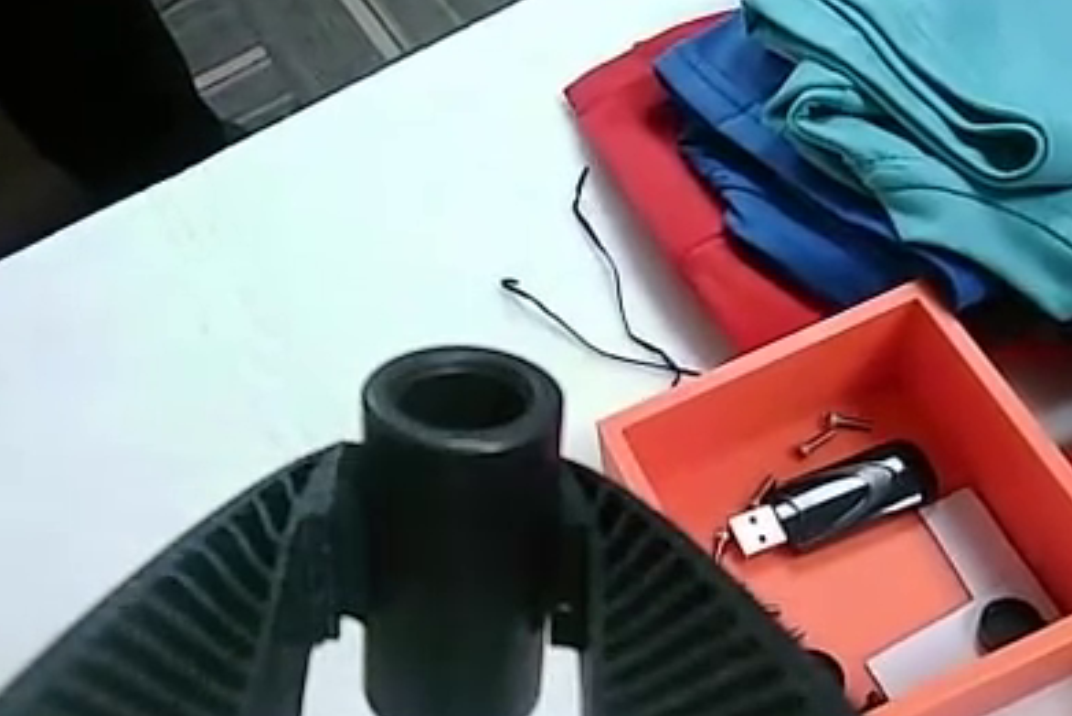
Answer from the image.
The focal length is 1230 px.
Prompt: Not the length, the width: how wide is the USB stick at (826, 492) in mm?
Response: That'd be about 18 mm.

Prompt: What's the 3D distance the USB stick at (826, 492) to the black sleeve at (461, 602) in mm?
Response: The distance is about 234 mm.

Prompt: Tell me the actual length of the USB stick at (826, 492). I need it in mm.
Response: Maybe 58 mm.

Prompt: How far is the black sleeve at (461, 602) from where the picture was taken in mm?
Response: Its depth is about 130 mm.

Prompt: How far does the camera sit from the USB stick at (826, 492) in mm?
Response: The USB stick at (826, 492) sits about 342 mm away.

